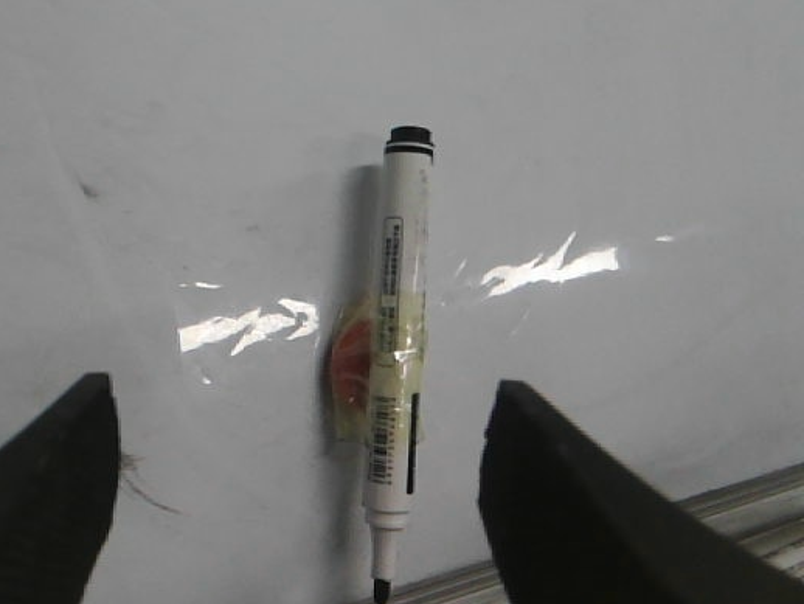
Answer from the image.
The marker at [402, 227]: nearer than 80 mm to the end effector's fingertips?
no
